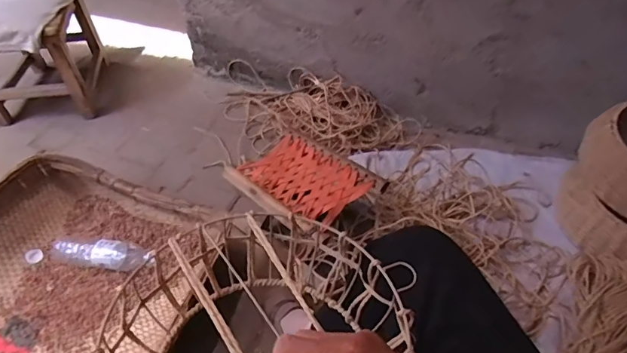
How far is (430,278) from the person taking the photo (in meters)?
0.457

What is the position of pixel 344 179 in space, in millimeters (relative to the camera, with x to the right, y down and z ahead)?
(66, 6, 954)

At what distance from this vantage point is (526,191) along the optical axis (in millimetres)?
1169

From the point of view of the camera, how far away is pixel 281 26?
1.282 m

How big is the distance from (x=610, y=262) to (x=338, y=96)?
812 millimetres

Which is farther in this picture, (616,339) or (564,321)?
(564,321)

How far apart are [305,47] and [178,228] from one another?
2.138 ft

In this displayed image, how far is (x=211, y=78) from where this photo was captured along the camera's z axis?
5.077ft

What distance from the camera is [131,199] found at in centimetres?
106.8

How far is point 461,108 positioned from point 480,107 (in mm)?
54

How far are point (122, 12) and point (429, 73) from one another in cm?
154.0

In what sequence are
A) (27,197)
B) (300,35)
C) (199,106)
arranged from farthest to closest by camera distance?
(199,106)
(300,35)
(27,197)

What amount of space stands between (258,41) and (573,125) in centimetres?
97.0

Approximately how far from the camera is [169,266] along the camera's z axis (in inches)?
38.05

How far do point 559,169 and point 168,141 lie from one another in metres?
1.150

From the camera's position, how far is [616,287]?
36.13 inches

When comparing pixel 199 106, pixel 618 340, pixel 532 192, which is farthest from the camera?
pixel 199 106

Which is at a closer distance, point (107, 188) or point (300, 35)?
point (107, 188)

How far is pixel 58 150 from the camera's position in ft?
4.519

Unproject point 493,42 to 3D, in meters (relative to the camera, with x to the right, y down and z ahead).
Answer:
(0.469, -0.349, 1.143)

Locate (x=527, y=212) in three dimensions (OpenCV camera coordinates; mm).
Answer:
(557, 93, 1142)

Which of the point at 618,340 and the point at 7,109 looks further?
the point at 7,109

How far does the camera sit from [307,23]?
1261mm
